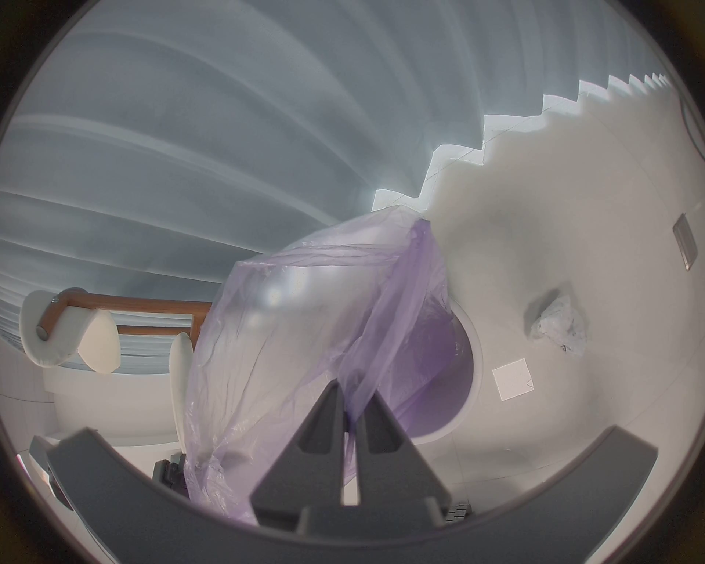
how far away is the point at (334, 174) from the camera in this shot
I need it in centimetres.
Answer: 41.8 cm
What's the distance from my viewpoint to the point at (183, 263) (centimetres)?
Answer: 44.8 cm
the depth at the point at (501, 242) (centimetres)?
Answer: 36.4 cm
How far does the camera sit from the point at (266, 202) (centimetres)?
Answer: 44.9 cm
